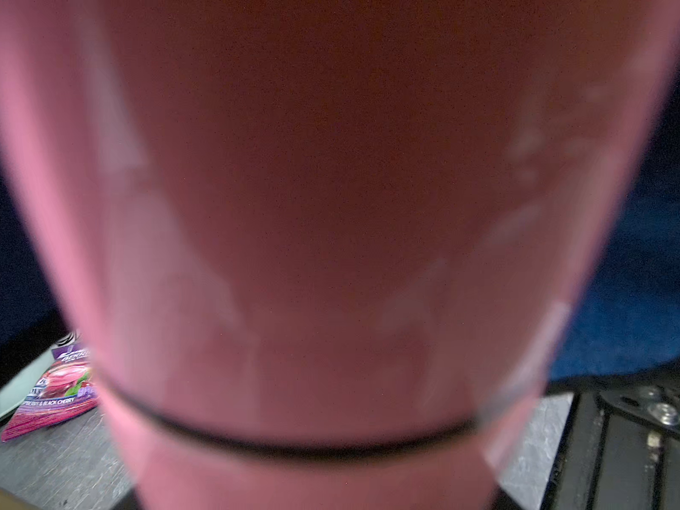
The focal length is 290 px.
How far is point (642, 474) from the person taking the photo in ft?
0.77

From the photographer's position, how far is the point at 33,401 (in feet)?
1.17

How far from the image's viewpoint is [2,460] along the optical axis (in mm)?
341

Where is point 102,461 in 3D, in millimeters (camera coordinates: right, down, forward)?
(-288, 234, 314)

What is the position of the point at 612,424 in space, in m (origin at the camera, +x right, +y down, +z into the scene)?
(0.225, 0.133, 0.261)

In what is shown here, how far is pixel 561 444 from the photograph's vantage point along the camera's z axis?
25.6 centimetres

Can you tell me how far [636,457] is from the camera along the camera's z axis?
24.2cm

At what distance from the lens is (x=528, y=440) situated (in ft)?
0.86

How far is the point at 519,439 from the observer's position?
0.26m

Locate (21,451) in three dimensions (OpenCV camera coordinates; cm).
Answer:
(-44.1, 25.4, 34.7)

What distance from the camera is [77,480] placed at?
0.30 m

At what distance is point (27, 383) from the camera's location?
390 millimetres
